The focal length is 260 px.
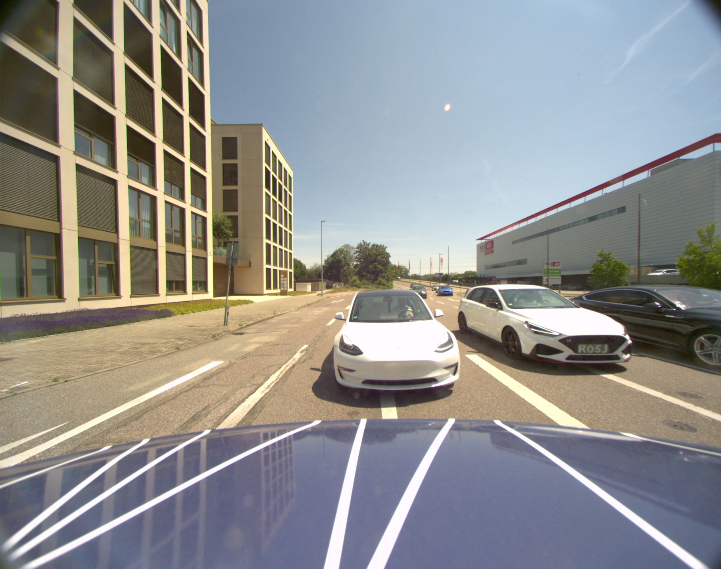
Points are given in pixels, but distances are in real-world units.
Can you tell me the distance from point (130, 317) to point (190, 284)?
9.59 metres

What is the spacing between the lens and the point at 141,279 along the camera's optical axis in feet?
54.0

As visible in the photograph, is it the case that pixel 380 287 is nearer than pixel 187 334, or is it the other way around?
pixel 187 334

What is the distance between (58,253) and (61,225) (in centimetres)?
129

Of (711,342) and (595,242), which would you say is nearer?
(711,342)

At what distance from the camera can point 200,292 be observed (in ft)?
73.2

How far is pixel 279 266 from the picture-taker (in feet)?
135

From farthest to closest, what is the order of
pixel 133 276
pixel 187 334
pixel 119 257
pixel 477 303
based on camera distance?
pixel 133 276 → pixel 119 257 → pixel 187 334 → pixel 477 303

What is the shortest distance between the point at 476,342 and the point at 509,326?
220 centimetres

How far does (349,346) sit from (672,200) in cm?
8913

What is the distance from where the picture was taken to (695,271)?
83.6 feet

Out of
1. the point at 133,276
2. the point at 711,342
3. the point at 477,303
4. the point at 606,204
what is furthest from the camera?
the point at 606,204

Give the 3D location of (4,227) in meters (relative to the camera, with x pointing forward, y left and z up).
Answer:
(10.32, 13.78, 2.20)

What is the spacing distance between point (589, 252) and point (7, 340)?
108 metres

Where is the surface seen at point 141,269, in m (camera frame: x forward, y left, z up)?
(16.49, 13.66, 0.90)

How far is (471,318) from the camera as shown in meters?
6.91

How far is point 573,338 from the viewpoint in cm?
432

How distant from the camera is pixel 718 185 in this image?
49684 mm

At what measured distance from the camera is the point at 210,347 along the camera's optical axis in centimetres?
821

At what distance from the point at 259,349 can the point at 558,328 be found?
23.2ft

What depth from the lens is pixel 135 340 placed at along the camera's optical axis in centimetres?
860

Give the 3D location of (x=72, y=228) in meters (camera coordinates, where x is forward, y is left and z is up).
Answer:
(12.56, 13.60, 2.62)

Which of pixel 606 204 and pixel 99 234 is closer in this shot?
pixel 99 234
